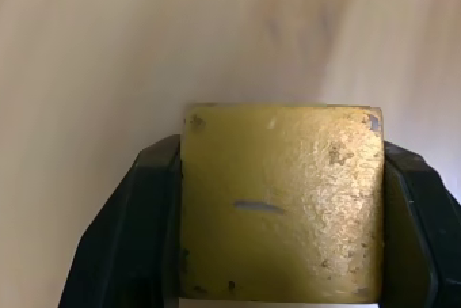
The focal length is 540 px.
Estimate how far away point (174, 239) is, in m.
0.097
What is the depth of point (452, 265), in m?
0.081
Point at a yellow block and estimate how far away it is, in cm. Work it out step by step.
Location: (281, 204)
Endpoints: (281, 105), (281, 301)
Span in the image = 301 − 105 = 196 px
Actual span ≈ 3.9 cm
Distance from the camera = focal length × actual span ÷ span in the image = 540 × 3.9 ÷ 196 = 10.7 cm
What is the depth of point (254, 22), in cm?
19.8
